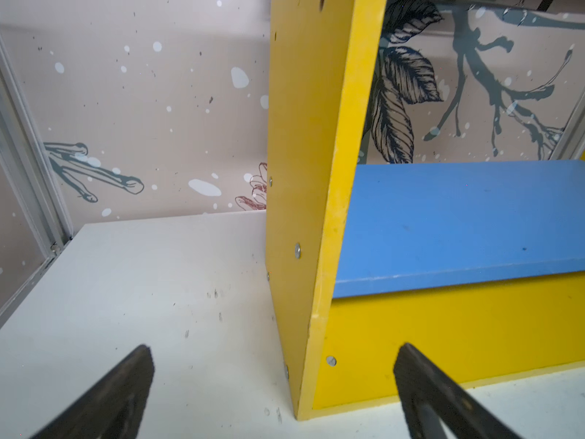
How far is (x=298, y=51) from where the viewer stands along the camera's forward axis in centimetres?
15.1

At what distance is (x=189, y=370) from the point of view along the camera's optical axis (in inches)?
9.32

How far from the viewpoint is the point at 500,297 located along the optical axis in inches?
13.50

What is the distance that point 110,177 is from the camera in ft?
1.40

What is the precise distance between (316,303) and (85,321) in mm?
287

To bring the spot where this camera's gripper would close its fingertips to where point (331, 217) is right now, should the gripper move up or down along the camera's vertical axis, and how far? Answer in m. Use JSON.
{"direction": "up", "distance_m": 0.050}

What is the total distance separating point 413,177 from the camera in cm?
30.5

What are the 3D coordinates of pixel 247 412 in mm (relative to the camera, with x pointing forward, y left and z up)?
(214, 40, -156)

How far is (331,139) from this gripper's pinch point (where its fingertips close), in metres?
0.09

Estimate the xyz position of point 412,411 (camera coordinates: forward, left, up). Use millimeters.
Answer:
(88, -40, -60)

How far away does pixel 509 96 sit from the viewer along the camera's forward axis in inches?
24.11

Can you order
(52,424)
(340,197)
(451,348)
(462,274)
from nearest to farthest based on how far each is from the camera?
(52,424) → (340,197) → (462,274) → (451,348)

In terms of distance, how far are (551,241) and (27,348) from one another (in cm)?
48.2

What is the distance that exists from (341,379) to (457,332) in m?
0.15

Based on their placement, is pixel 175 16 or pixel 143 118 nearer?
pixel 175 16

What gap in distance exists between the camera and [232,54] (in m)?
0.41

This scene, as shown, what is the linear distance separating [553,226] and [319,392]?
237 millimetres

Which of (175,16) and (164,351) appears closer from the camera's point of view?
(164,351)

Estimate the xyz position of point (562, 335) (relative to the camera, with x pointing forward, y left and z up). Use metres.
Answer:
(0.301, -0.297, -0.119)

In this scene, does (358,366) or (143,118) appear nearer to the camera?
(358,366)

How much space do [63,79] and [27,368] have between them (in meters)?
0.37

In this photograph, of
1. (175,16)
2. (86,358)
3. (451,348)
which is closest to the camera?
(86,358)

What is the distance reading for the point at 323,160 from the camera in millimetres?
121

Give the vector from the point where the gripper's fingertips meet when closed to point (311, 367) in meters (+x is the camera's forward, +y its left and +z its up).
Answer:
(0.085, -0.021, -0.050)

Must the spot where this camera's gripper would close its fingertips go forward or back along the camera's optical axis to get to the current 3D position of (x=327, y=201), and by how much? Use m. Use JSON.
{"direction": "forward", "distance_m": 0.025}

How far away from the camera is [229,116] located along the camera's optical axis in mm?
448

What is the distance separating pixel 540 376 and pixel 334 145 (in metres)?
0.33
